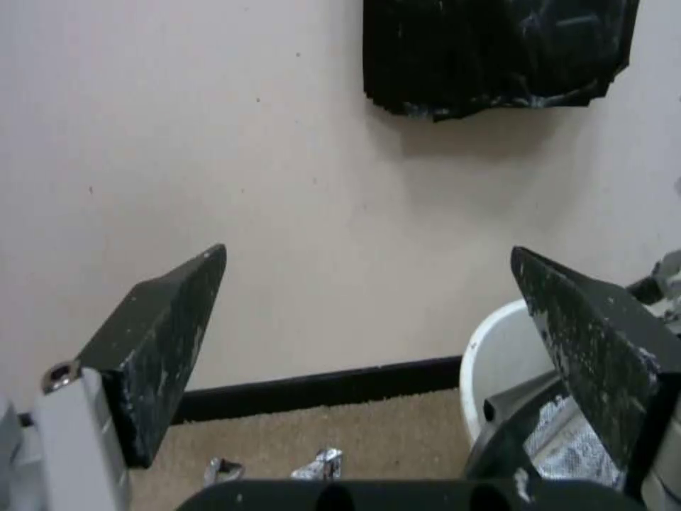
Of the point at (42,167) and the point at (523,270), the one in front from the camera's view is the point at (523,270).
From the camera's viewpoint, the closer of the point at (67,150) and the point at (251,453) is the point at (67,150).
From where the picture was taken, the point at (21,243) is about 54cm away.
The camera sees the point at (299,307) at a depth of 61cm.
